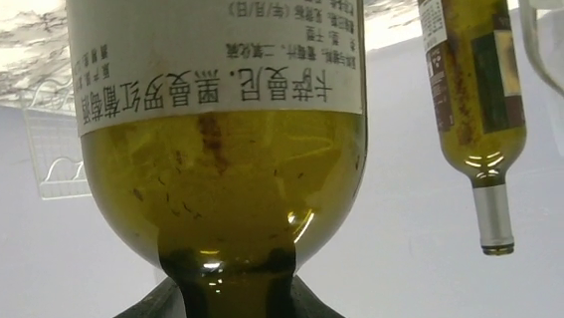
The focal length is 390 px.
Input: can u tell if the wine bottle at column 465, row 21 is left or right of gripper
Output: right
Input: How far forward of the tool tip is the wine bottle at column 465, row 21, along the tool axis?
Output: roughly 27.8 cm
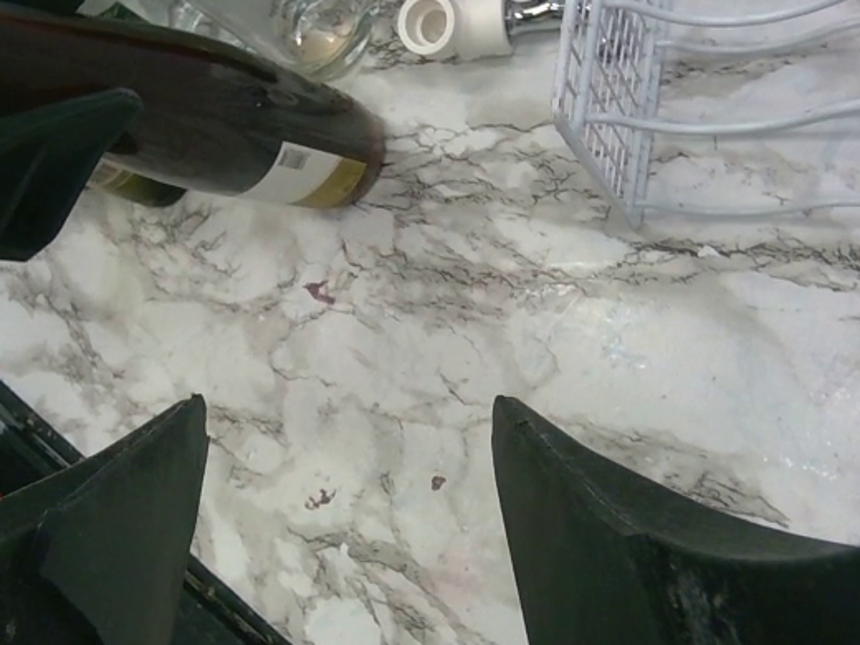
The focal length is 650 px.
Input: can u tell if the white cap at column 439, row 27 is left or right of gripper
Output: right
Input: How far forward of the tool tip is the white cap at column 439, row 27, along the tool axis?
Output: roughly 28.2 cm
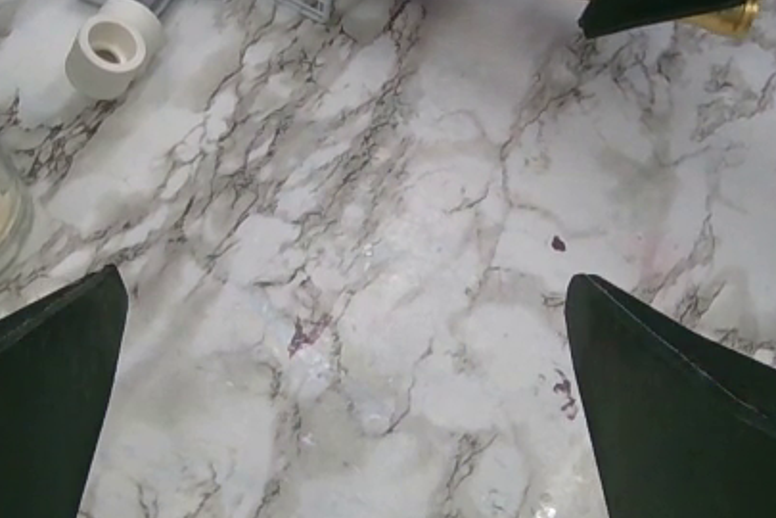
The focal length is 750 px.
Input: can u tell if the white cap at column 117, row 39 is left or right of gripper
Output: left
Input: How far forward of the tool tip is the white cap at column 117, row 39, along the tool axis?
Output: roughly 23.2 cm
